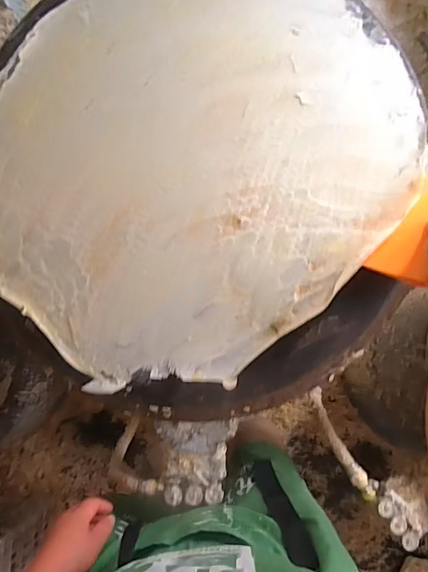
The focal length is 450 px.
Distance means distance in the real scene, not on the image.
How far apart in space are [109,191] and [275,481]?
1.577ft

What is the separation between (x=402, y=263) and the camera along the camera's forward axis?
22.80 inches

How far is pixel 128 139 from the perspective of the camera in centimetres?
63.6

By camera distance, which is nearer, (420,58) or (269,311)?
(269,311)

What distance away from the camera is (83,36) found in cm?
67.1

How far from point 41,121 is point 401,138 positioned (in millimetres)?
485

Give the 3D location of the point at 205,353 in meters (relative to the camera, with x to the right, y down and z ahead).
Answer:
(-0.012, 0.093, 0.599)

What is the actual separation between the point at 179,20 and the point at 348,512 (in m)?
1.282

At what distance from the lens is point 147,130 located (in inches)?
25.05

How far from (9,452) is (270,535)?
1038 millimetres

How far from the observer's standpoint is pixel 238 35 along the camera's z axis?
0.660 meters

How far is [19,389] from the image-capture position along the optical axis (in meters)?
1.002

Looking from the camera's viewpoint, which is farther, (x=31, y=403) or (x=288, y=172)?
(x=31, y=403)

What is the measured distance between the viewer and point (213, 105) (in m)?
0.640

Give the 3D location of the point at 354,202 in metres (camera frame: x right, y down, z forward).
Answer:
(0.180, -0.102, 0.620)

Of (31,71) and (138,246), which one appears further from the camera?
(31,71)

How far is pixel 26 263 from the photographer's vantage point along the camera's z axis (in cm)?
62.3

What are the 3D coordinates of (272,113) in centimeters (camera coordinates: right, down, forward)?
(7.4, -21.7, 64.0)

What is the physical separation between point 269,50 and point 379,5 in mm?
1073

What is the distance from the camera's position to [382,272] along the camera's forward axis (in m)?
0.580

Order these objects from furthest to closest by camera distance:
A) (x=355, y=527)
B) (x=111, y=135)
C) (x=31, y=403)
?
(x=355, y=527) → (x=31, y=403) → (x=111, y=135)

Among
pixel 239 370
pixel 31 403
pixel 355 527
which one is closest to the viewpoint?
pixel 239 370

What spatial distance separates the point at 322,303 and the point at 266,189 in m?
0.165
